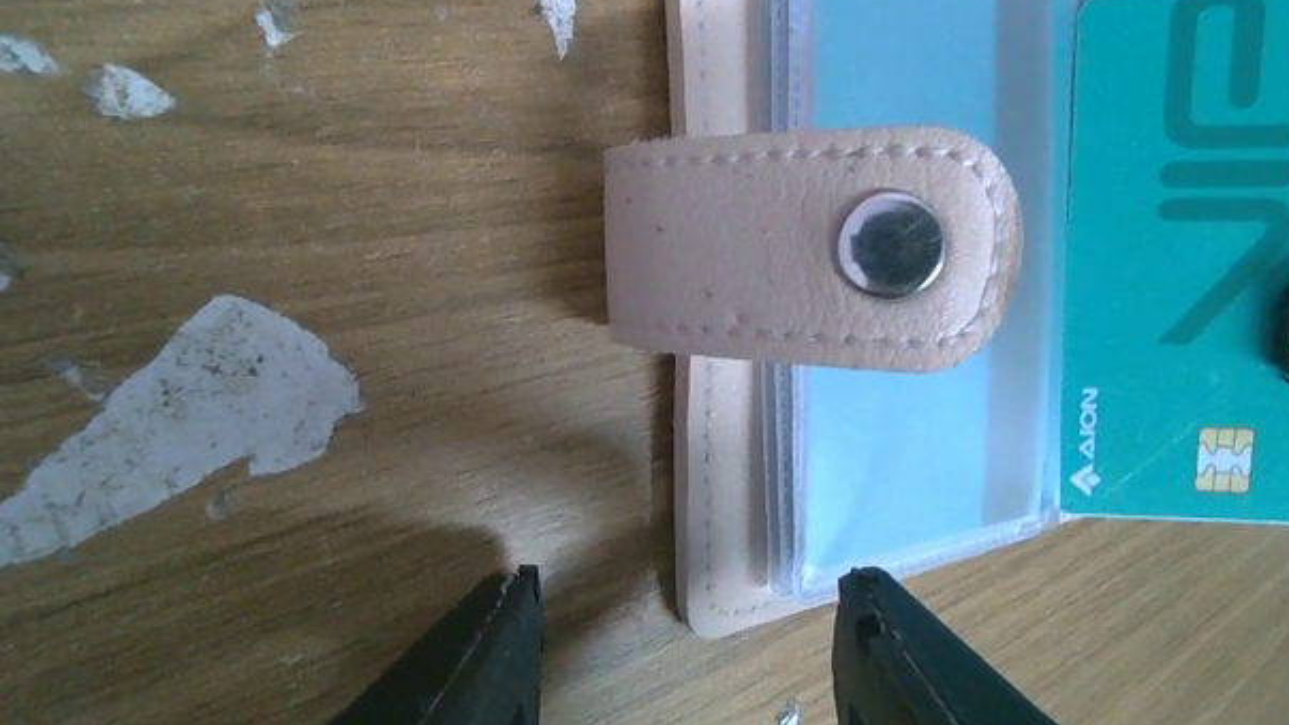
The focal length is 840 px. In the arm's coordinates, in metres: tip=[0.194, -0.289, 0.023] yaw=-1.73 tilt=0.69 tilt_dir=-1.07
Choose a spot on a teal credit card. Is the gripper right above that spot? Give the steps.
Teal credit card: pixel (1219, 232)
Where the gripper would land: (629, 591)
Offset right in the picture ≈ 0.090 m
Offset up in the picture ≈ 0.046 m
Picture right, in the arm's axes = (cos(yaw), sin(yaw)) = (cos(-1.73), sin(-1.73)) = (-0.159, -0.987)
Picture up, in the arm's axes = (-sin(yaw), cos(yaw)) = (0.987, -0.159)
Move = offset right × picture right + offset up × picture up = 0.090 × (-0.159, -0.987) + 0.046 × (0.987, -0.159) = (0.031, -0.096) m
Goal = tip + move = (0.194, -0.289) + (0.031, -0.096) = (0.225, -0.385) m
Distance to move = √(0.031² + (-0.096)²) = 0.101 m
Lined up (within 0.02 m)? 0.101 ≥ 0.02, so no
